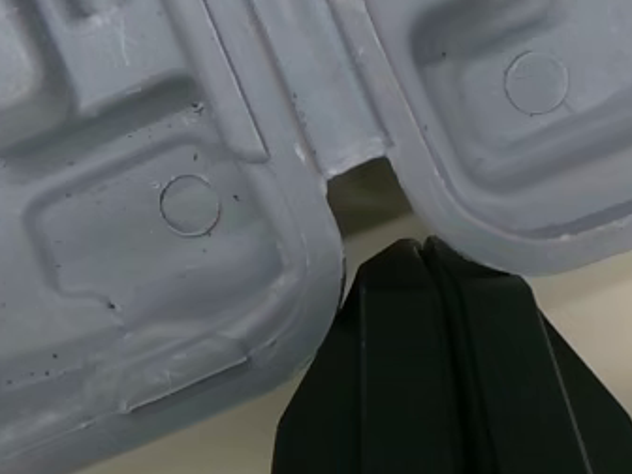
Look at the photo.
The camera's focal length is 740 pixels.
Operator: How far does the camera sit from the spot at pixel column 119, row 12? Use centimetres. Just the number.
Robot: 9.0
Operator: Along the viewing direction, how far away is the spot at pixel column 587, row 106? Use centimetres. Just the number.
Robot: 9.0
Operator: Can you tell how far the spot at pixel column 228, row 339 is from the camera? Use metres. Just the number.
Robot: 0.093
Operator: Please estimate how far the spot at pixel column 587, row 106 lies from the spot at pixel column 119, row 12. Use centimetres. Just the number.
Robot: 5.9
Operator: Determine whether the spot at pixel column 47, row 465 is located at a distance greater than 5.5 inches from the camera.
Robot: No
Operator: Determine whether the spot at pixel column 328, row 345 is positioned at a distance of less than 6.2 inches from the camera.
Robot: Yes
